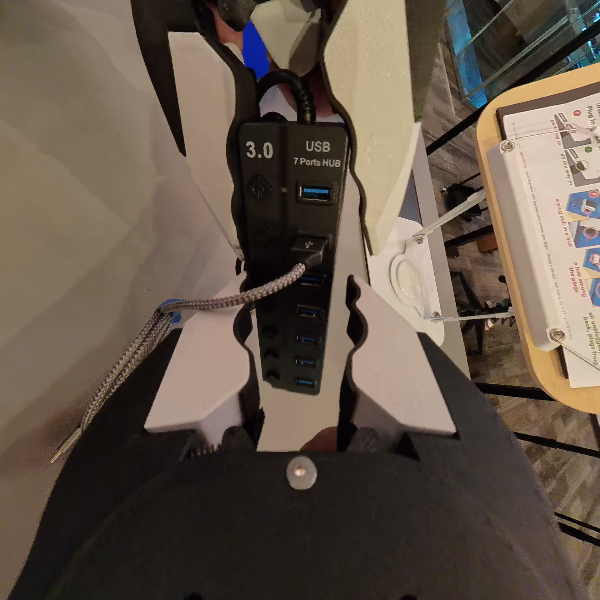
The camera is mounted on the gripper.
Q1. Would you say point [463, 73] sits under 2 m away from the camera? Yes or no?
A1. No

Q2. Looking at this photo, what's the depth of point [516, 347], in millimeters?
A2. Approximately 2400 mm

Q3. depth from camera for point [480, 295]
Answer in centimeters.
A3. Approximately 222.2 cm

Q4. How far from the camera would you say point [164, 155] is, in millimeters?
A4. Approximately 254 mm

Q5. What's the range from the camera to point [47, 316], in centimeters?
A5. Approximately 18.8 cm

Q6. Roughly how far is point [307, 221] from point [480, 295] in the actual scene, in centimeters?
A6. Approximately 264.1 cm

